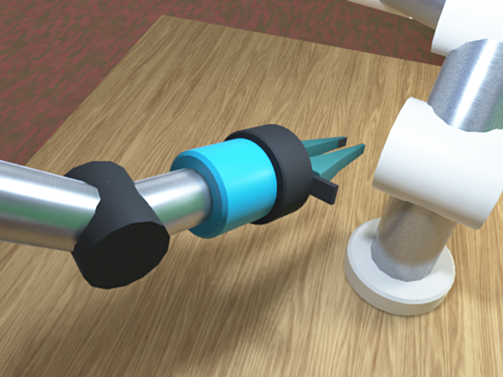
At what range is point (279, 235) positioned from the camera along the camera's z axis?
694 millimetres

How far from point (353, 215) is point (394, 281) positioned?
0.145 m

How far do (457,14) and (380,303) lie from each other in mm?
340

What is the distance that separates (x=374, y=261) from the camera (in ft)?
2.051

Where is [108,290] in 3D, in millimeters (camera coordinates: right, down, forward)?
(-181, 129, 617)

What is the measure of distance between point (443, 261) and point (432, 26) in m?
0.292

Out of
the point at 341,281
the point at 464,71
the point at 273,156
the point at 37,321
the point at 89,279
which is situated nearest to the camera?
the point at 89,279

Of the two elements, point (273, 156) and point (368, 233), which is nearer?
point (273, 156)

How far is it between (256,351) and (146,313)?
142mm

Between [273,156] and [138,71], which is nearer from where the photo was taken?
[273,156]

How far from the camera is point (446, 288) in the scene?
0.605m

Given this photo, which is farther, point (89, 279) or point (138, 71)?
point (138, 71)

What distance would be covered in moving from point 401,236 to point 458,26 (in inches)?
9.08

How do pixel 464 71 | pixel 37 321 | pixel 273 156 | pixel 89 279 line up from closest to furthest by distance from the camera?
pixel 89 279 < pixel 273 156 < pixel 464 71 < pixel 37 321

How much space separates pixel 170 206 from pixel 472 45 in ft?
1.126

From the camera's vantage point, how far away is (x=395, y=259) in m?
0.588

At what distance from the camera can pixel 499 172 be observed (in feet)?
1.489

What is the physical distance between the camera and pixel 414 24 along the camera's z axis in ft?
10.182

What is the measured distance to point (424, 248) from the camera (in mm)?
559

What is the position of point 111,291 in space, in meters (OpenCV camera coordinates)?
(-0.176, 0.130, 0.616)

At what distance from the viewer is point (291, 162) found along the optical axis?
1.239ft

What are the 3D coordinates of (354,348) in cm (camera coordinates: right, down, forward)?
(12.2, 18.9, 58.0)

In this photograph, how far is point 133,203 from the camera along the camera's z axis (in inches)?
11.47
